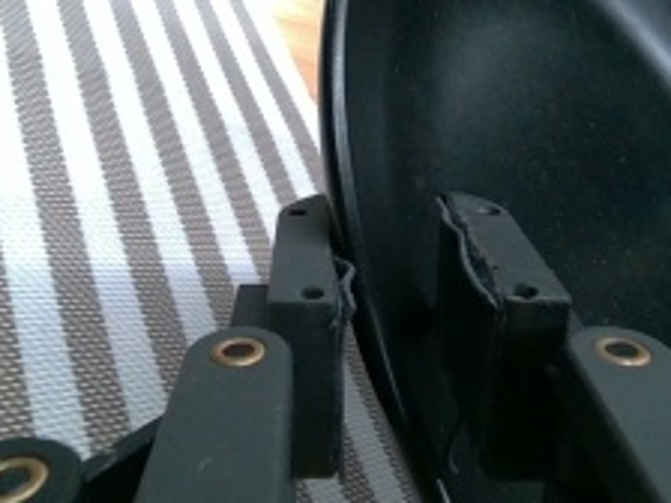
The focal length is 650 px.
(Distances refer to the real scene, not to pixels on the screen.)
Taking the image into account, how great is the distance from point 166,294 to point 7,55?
9.7 centimetres

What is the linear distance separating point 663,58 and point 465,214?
169mm

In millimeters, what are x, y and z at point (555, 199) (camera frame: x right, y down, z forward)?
(62, -15, 183)

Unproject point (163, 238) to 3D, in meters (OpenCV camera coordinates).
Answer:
(-0.054, -0.004, 0.202)

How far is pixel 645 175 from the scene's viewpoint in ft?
0.676

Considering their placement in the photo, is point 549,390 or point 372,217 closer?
point 549,390

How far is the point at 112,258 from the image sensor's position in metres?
0.186

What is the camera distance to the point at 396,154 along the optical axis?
14.0cm

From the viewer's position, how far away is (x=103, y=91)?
22.3 centimetres

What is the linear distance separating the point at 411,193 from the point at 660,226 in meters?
0.105

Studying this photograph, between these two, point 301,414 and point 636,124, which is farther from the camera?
point 636,124

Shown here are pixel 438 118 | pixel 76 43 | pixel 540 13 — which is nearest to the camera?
pixel 438 118

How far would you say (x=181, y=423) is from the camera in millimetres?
61

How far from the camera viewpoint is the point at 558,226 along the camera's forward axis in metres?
0.180

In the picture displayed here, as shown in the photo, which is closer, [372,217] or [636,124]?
[372,217]

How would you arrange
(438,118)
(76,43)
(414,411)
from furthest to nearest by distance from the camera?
(76,43) → (438,118) → (414,411)

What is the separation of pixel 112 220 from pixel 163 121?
0.054 m

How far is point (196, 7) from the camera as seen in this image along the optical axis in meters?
0.292

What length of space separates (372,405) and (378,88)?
0.116 metres

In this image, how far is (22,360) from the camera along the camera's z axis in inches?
6.08

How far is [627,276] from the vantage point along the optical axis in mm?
186

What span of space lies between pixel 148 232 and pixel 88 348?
1.82 inches

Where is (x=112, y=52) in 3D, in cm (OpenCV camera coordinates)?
(-8.4, -7.5, 23.8)
